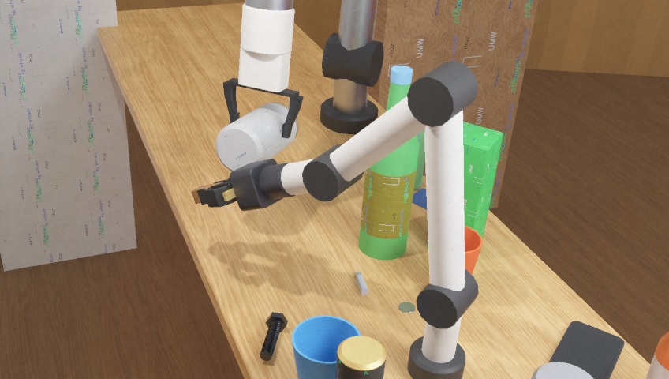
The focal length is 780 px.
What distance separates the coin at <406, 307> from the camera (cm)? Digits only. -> 111.5
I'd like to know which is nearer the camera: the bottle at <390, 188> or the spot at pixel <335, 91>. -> bottle at <390, 188>
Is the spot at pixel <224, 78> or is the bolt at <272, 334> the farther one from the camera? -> spot at pixel <224, 78>
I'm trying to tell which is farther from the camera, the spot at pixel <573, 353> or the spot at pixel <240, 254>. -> spot at pixel <240, 254>
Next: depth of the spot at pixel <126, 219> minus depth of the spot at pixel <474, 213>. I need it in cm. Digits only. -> 115.0
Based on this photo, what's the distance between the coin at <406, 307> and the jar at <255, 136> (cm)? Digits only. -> 32.6
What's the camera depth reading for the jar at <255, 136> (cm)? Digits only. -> 111.7
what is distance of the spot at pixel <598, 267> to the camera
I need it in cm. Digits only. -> 245.5
